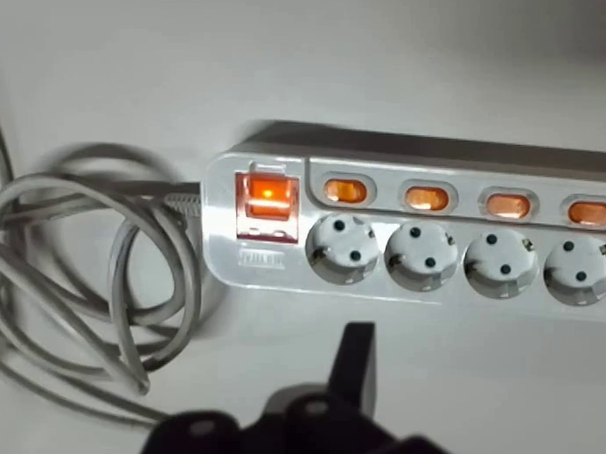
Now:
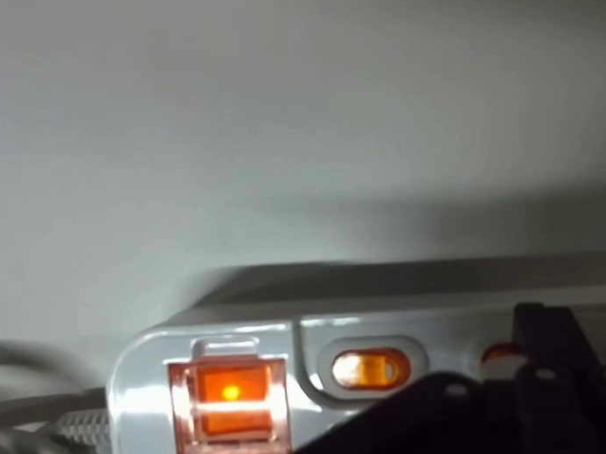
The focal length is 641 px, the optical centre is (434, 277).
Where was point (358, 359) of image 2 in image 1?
[338, 184]
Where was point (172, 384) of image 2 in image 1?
[237, 184]
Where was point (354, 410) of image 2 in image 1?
[332, 212]
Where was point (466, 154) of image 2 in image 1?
[417, 70]
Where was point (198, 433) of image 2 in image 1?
[248, 213]
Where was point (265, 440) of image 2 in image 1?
[283, 222]
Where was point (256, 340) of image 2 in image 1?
[284, 166]
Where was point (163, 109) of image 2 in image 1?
[237, 16]
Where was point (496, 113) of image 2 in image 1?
[438, 47]
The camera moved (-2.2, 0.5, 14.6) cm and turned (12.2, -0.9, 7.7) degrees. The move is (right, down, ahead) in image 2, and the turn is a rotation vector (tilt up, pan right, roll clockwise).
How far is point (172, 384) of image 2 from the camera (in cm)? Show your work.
Match in image 1: (237, 184)
Lens distortion: small
Without the rotation = (237, 184) rotated by (-12.2, 0.9, -7.7) degrees = (247, 347)
Shift in x = 247 - 172 = 75 px
Pixels from centre = 247 - 434 = -187 px
Depth = (focal length * move right - pixels from centre * move ahead) / shift = (641 * (-2.2) - (-187) * 14.6) / 75 = (-1410.2 - (-2730.2)) / 75 = 1320 / 75 = 17.6 cm
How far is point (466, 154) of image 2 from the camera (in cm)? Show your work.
Match in image 1: (417, 70)
Lens distortion: small
Without the rotation = (417, 70) rotated by (-12.2, 0.9, -7.7) degrees = (410, 216)
Shift in y = 216 - 154 = 62 px
Pixels from centre = 216 - 277 = -61 px
Depth = (focal length * move down - pixels from centre * move ahead) / shift = (641 * 0.5 - (-61) * 14.6) / 62 = (320.5 - (-890.6)) / 62 = 1211.1 / 62 = 19.5 cm
